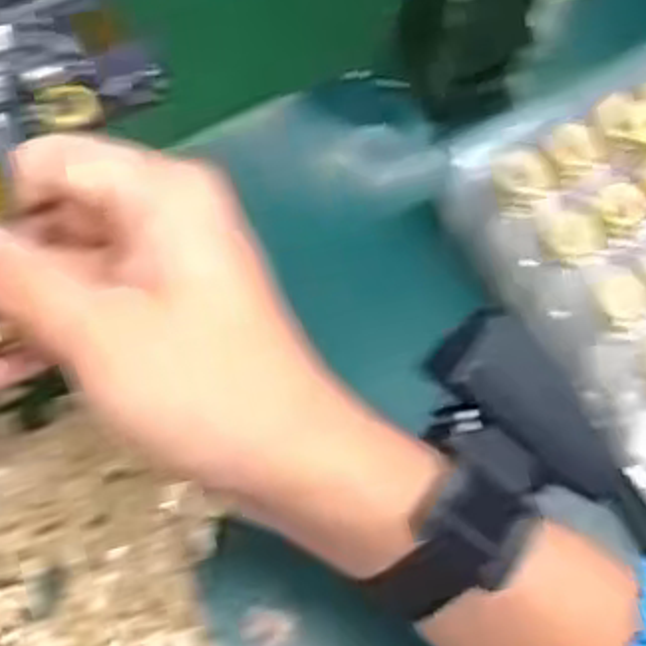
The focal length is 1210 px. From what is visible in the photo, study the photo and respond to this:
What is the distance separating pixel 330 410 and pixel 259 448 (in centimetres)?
2.4

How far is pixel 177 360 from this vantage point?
35.8 centimetres

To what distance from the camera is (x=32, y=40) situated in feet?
1.85

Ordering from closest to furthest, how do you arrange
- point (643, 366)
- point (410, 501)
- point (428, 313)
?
1. point (410, 501)
2. point (643, 366)
3. point (428, 313)

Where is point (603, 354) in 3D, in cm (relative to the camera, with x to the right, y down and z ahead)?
(10.7, 1.2, 46.4)

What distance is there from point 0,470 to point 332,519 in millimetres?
167

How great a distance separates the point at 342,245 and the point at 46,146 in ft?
0.58

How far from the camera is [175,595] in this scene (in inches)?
17.95

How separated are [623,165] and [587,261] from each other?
0.172ft

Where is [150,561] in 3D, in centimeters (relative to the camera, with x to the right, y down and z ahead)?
(-6.6, 9.1, 46.1)

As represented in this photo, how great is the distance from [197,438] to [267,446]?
0.069 ft

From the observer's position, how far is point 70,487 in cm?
46.9

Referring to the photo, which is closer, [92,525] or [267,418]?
[267,418]

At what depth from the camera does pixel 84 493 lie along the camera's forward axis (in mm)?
468

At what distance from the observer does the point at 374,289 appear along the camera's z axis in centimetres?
53.1

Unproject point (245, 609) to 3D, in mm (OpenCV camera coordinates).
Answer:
(-29, 108, 454)

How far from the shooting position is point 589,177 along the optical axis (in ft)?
1.60

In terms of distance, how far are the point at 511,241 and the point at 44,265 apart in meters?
0.20

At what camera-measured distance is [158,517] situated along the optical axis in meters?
0.47

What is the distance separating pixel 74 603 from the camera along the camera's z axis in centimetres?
45.2

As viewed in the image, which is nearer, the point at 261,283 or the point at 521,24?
the point at 261,283

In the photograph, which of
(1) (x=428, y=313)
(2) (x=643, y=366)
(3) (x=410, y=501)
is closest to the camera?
(3) (x=410, y=501)
